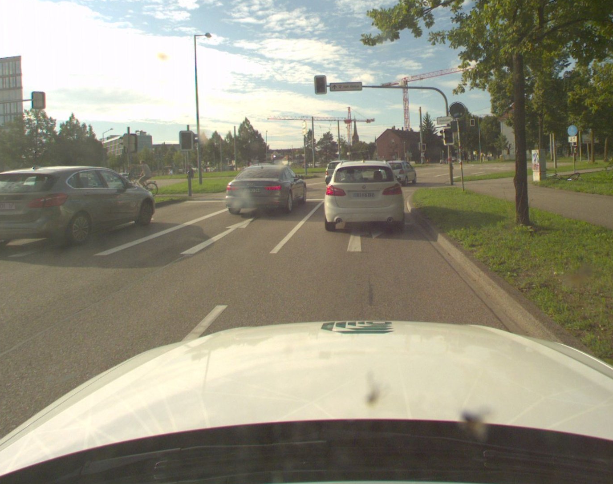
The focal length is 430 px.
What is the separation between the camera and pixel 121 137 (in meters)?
21.6

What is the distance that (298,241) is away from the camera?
28.6ft

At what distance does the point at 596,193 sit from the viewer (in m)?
12.7

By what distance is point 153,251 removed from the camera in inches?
319

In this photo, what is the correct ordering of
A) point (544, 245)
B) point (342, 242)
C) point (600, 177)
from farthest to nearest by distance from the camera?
point (600, 177) > point (342, 242) > point (544, 245)

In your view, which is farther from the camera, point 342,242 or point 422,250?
point 342,242

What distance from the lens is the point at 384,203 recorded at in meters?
8.91

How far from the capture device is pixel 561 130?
101ft

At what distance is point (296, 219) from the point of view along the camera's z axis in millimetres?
11967

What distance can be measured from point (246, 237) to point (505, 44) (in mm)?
6105

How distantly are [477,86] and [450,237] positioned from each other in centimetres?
415

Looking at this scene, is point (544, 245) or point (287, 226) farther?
point (287, 226)

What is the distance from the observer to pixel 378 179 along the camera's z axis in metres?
9.02

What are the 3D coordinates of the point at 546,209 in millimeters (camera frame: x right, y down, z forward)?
(5742, -713, 9775)

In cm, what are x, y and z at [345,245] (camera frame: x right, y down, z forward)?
(78, 4, 831)

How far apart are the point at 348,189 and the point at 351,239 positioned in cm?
106

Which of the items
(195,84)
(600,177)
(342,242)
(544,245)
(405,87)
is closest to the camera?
(544,245)

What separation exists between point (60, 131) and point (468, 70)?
85.5m

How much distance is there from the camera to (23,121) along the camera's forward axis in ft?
234

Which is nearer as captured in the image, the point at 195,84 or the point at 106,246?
the point at 106,246

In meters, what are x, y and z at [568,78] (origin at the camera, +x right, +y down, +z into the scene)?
(18.65, -11.27, 27.41)

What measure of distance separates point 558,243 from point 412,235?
2976mm

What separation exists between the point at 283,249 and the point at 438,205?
587 centimetres
